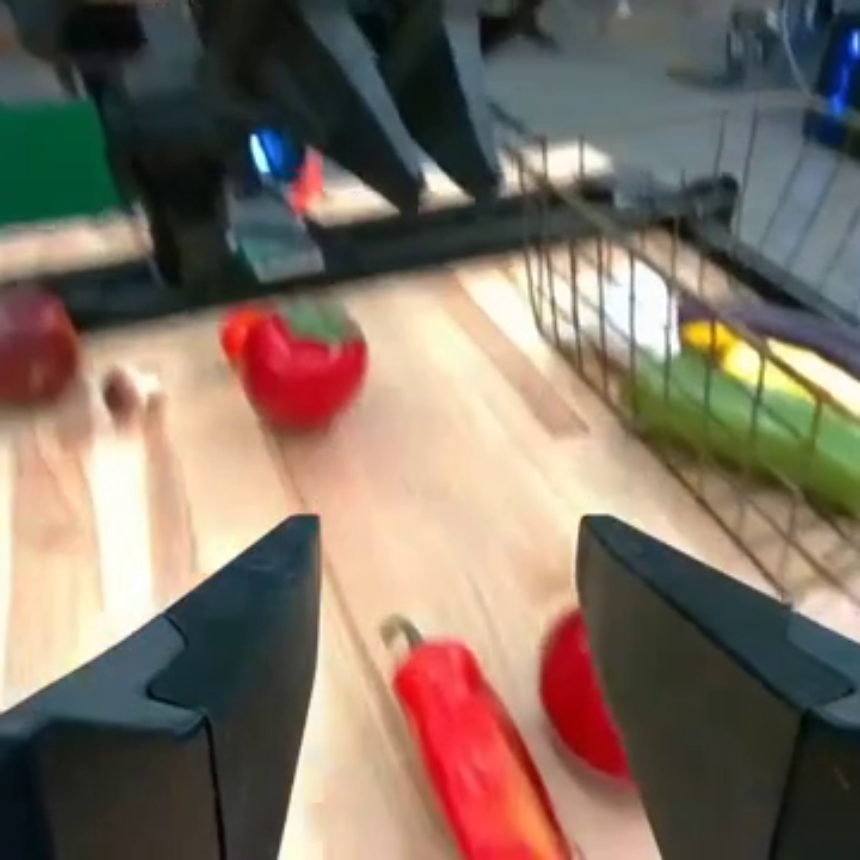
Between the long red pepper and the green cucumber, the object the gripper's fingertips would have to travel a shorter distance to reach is the long red pepper.
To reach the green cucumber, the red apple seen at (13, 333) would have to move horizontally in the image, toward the right.
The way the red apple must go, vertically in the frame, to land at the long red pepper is down.
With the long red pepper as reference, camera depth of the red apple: farther.
